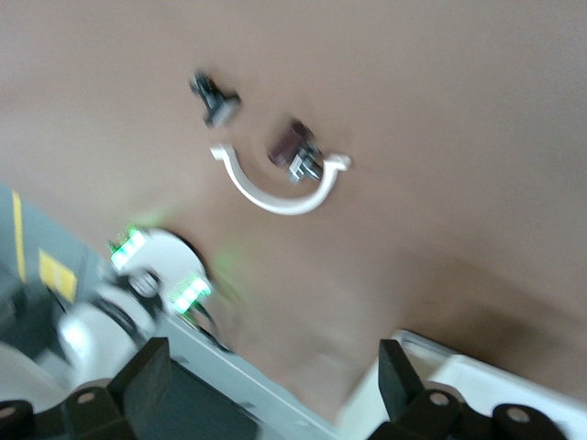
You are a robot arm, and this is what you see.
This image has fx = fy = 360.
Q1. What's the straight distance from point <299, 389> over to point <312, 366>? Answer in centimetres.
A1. ~12.3 centimetres.

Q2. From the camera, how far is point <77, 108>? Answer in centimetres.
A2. ~59.0 centimetres.

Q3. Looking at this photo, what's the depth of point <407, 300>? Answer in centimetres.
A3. ~56.9 centimetres.

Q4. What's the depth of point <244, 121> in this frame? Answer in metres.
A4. ~0.489 metres.

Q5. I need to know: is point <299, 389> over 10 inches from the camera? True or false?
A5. True.

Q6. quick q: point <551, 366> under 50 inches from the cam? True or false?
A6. True.

